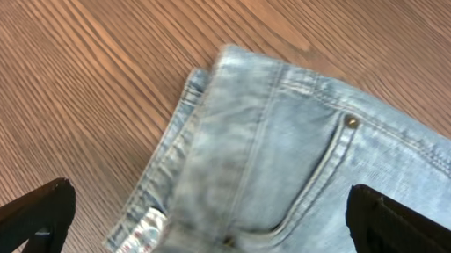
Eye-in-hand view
Q1. Left or right: which way must the jaws travel to line up with the brass rivet located at [351, 121]?
A1. right

Q2. how far is the denim located at [279, 137] off the gripper centerline, left or right?
A2. right by 54 millimeters

Q3. Along the gripper's pointing direction, how far is the fingertip plane from the brass rivet located at [351, 121]?
A3. 127 millimeters

Q4. how far forward along the tool axis is the denim located at [279, 137] relative to the finger tips
A4. 121 millimeters

